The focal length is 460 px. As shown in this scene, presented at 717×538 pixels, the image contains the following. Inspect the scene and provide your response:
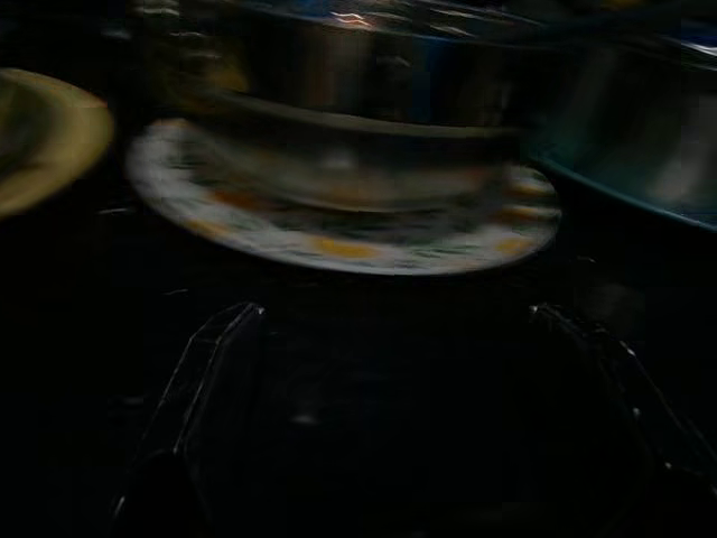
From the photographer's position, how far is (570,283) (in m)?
0.186

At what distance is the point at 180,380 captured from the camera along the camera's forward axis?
7.3 cm

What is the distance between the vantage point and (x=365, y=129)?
0.539 ft

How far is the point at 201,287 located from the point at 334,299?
0.046 metres

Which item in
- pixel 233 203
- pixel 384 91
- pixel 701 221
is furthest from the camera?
pixel 701 221

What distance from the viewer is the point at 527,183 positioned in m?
0.239

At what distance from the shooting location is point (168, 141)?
0.231 meters

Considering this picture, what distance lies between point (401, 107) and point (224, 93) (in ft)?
0.223

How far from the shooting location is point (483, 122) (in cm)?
17.3

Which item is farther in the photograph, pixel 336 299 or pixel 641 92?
pixel 641 92

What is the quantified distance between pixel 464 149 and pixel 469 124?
1.3 centimetres

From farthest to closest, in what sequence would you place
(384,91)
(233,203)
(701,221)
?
(701,221) > (233,203) > (384,91)

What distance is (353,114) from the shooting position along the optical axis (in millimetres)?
160

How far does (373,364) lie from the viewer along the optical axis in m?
0.138

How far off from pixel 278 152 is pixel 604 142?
0.180 metres

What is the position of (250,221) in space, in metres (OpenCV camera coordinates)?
(-0.044, -0.014, 0.179)

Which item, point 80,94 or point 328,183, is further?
point 80,94

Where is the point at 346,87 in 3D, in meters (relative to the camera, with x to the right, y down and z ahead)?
(-0.005, -0.056, 0.152)

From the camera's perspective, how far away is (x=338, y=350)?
0.142m

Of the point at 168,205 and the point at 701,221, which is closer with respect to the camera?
the point at 168,205

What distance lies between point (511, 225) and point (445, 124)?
0.067m

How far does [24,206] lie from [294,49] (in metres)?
0.108

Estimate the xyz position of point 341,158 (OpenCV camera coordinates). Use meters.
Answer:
(-0.008, -0.038, 0.176)
